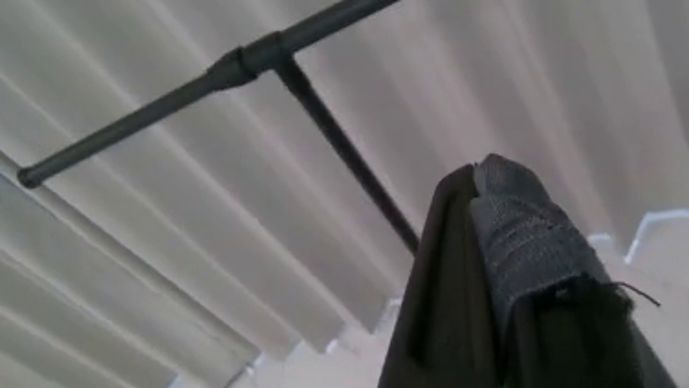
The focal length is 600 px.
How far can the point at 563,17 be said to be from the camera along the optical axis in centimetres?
116.0

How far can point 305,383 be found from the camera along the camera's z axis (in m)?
1.835

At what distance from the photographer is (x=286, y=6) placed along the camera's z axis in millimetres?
1183

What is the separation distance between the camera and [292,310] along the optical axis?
1.788 m

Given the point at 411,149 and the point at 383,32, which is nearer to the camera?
the point at 383,32

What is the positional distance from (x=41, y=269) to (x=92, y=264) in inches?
4.81

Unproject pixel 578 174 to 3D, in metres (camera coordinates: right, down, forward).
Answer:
(0.577, -0.048, 1.408)

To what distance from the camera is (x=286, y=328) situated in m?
1.890

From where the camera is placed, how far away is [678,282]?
1373mm

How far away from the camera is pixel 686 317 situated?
1306mm

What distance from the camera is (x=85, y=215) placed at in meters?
1.581

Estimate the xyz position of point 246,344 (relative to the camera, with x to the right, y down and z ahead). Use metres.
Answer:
(-0.304, 0.484, 1.962)

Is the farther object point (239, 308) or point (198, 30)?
point (239, 308)

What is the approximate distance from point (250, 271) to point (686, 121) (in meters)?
1.178

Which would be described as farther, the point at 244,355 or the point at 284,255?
the point at 244,355

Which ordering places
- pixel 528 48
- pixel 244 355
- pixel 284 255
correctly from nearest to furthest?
pixel 528 48 < pixel 284 255 < pixel 244 355

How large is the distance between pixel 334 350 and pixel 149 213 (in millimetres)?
691

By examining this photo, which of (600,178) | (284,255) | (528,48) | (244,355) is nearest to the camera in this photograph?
(528,48)

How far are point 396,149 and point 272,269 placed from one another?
53.6cm

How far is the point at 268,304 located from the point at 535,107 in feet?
3.017

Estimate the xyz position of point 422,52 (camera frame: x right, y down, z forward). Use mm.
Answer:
(166, -297, 1240)

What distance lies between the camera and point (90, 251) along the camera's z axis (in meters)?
1.712

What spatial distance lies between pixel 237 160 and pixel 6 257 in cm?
71.4
